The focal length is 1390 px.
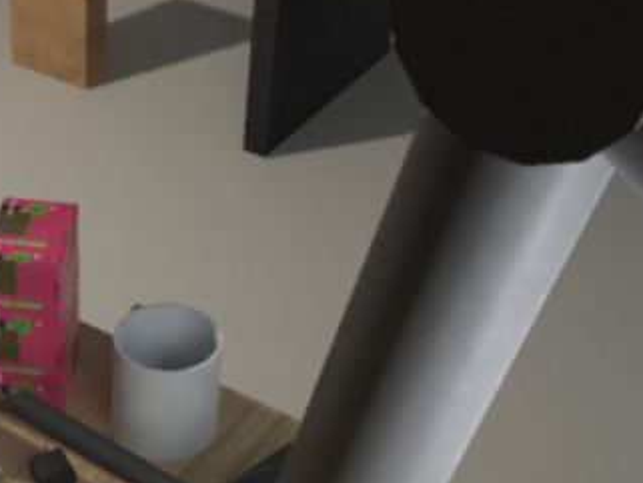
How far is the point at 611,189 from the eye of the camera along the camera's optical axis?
2.85 meters

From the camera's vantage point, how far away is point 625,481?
217.2 cm

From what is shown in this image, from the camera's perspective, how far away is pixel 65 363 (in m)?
1.17

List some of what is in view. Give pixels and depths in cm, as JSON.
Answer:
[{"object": "box", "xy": [31, 301], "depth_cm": 111.2}]

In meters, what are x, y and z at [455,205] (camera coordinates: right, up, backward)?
(0.041, 0.011, -0.440)

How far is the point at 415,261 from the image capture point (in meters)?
0.46

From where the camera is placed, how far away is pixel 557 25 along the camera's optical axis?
380 mm

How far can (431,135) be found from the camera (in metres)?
0.44

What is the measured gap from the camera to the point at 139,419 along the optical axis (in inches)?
44.76

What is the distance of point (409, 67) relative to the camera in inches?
16.17
